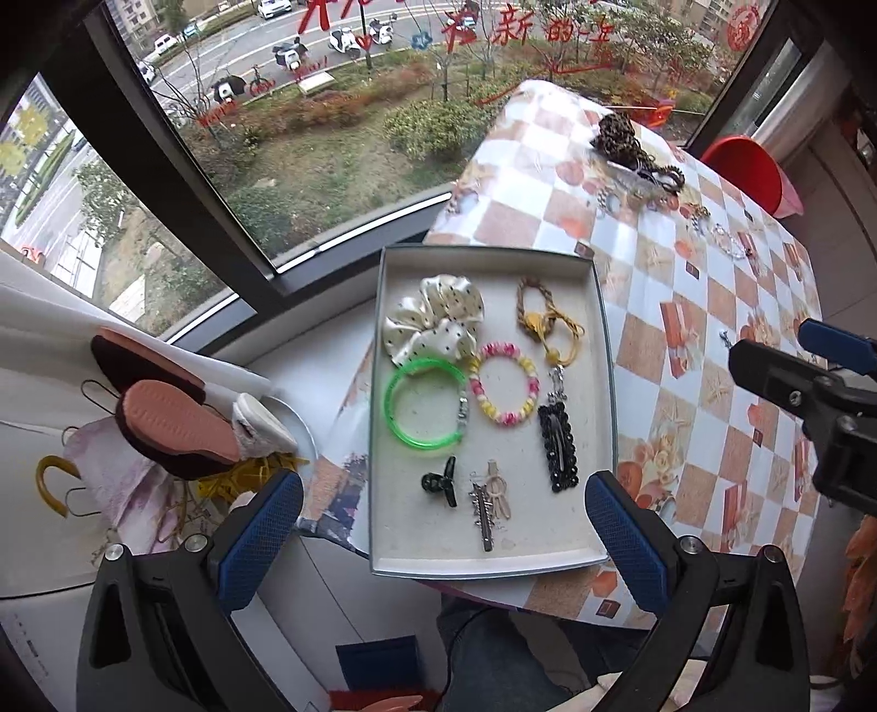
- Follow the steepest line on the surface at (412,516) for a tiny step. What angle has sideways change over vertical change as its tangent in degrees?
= 89
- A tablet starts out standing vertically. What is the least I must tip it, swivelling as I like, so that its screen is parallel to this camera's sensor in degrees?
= 74
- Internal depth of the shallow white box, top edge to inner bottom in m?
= 0.026
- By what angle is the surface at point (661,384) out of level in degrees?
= 0
